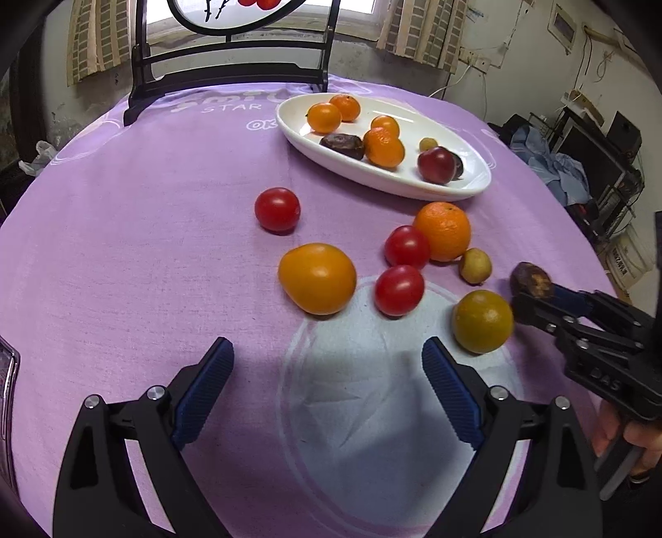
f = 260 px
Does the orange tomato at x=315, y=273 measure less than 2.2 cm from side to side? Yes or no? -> No.
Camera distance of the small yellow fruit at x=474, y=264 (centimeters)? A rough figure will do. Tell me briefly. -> The depth is 16 cm.
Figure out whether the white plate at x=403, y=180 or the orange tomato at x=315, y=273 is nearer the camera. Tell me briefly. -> The orange tomato is in front.
